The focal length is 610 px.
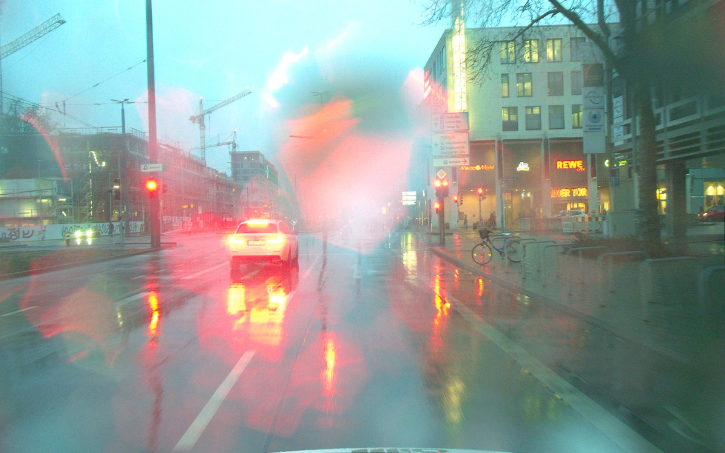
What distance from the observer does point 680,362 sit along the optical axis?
6.64 metres

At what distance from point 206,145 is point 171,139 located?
1.84m

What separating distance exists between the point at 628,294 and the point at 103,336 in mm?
27744

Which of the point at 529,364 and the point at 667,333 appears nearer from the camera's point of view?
the point at 529,364

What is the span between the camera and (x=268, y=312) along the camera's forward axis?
713 inches

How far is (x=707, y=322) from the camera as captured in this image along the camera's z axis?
27.7 feet

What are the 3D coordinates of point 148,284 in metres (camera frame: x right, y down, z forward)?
(-11.66, 3.14, 32.29)

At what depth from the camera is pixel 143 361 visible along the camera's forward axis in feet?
105

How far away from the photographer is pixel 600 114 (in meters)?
28.8

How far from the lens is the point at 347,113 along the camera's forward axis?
33.0 metres

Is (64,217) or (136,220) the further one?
(64,217)

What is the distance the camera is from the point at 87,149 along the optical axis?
31.0 metres

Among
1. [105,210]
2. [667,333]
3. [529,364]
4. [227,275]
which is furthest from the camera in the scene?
[105,210]

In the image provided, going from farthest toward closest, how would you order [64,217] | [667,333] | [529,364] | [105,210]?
1. [64,217]
2. [105,210]
3. [667,333]
4. [529,364]

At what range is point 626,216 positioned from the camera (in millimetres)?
21408

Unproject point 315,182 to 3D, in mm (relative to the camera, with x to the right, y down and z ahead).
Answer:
(-5361, -3876, 62052)

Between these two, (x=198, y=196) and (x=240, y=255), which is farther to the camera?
(x=198, y=196)

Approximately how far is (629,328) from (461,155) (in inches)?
981

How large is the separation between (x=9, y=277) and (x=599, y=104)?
2535 cm

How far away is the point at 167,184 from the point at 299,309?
1725cm

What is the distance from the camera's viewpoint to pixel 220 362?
21.8ft

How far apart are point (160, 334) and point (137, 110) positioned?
11.3 m

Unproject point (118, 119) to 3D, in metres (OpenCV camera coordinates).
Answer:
(-12.89, -5.09, 31.47)
